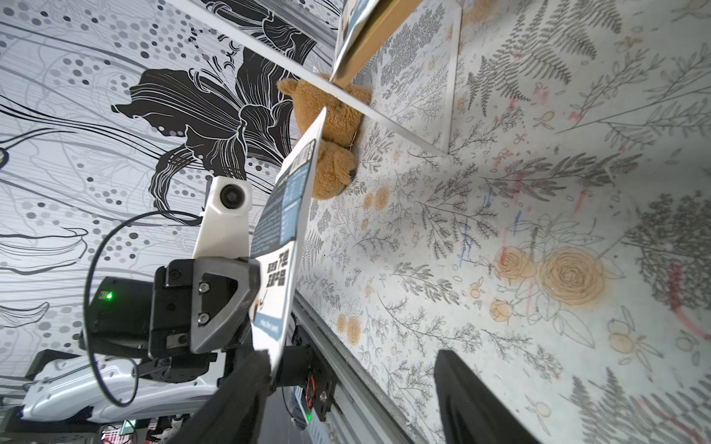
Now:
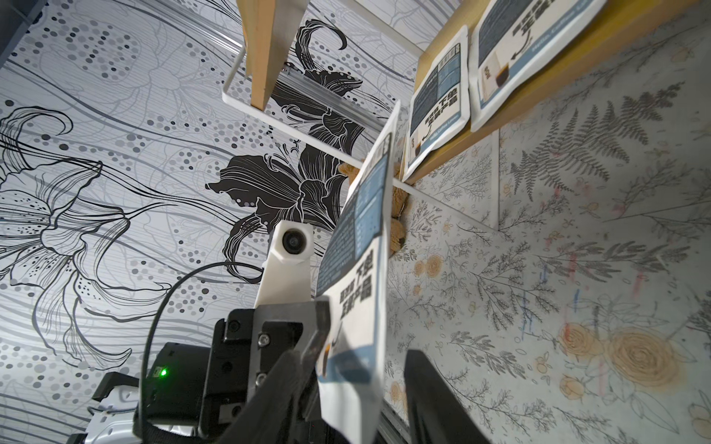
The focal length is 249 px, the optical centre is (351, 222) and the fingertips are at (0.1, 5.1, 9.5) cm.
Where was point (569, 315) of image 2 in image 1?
[507, 238]
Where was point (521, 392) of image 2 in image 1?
[454, 317]
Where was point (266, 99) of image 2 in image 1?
out of view
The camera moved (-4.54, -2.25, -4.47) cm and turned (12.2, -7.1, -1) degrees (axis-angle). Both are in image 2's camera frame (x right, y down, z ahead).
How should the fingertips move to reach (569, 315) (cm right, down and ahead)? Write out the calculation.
Match in image 1: (507, 238)
Lens distortion: small, but non-square pixels can throw off triangulation
Estimated depth ≈ 24.0 cm
Right of the camera ≈ 21.0 cm
Down from the camera ≈ 8.4 cm
From the fingertips = (right, down, depth) - fingertips = (21.0, 8.4, 24.0) - (0.1, 5.1, 9.5) = (20.9, 3.3, 14.5) cm
Between the fingers? no
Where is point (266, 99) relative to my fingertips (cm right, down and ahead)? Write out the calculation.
Match in image 1: out of view, so can't triangulate
Estimated depth ≈ 23.1 cm
Right of the camera ≈ -7.9 cm
Down from the camera ≈ -10.6 cm
From the fingertips = (right, down, depth) - fingertips = (-7.9, -10.6, 23.1) - (0.1, 5.1, 9.5) = (-8.0, -15.7, 13.6) cm
Between the fingers? no
